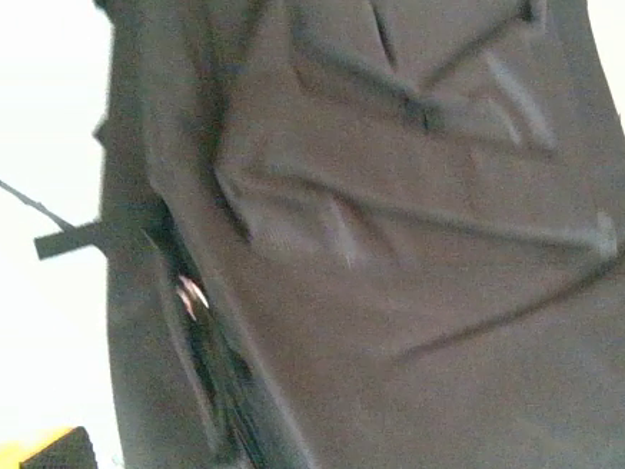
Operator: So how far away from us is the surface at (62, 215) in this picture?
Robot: 0.254 meters
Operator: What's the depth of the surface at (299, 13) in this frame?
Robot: 0.249 meters
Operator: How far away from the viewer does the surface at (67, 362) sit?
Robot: 0.244 meters
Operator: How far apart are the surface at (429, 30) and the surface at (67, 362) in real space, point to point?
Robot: 0.229 meters
